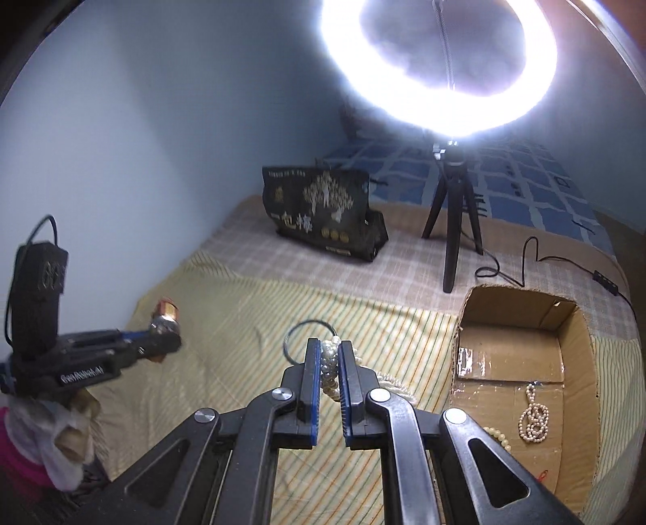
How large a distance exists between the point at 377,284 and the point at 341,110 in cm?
96.3

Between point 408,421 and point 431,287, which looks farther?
point 431,287

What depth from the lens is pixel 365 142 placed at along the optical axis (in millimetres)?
948

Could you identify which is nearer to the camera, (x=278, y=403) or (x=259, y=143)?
(x=278, y=403)

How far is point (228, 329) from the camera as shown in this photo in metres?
0.357

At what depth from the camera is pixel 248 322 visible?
14.18 inches

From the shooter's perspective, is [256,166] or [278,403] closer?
[278,403]

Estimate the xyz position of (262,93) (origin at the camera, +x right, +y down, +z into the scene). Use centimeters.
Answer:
(-18.7, -56.7, 57.7)

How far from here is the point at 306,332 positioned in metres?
0.328

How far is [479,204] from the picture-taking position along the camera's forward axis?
48.3 cm

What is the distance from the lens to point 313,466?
8.00 inches

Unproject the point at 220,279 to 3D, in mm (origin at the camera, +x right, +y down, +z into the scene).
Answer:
(-194, -3, 440)

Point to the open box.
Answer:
(582, 343)

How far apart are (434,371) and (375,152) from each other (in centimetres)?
83.1

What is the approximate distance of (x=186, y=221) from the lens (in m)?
0.524

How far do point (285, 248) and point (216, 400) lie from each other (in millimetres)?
298

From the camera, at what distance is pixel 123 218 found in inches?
14.98

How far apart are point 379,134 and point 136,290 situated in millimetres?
1053
